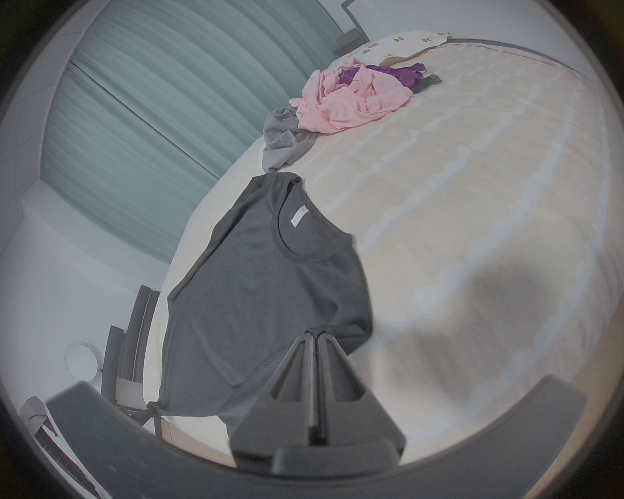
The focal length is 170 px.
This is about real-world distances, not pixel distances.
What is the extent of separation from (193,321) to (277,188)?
32.8cm

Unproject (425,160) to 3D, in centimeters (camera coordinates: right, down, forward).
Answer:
(12.9, -10.1, 15.4)

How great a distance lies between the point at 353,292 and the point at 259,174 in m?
0.468

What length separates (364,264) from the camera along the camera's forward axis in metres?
0.149

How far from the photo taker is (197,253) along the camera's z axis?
1.692 ft

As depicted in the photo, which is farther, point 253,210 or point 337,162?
point 253,210

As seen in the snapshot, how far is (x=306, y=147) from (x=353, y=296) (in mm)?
342

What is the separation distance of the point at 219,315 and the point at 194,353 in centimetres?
10.9

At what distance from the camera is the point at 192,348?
0.258 metres

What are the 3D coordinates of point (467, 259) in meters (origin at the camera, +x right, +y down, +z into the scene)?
(0.114, 0.007, 0.096)

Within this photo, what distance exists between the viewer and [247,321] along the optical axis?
199mm

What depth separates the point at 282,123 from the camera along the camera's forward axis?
336 millimetres

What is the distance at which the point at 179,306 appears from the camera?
0.399m

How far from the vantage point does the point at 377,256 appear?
0.144 m

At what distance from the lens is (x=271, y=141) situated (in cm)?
35.8

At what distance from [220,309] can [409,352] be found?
269mm

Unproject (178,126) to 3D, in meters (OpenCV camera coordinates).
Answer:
(-1.126, -1.045, 0.982)

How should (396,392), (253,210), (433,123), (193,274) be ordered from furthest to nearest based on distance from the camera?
(193,274), (253,210), (433,123), (396,392)

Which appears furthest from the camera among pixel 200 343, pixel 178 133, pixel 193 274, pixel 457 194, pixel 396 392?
pixel 178 133

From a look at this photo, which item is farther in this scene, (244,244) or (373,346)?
(244,244)

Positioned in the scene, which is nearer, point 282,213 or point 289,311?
point 289,311

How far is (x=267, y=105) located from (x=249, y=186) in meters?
1.249

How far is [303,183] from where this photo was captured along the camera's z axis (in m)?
0.280
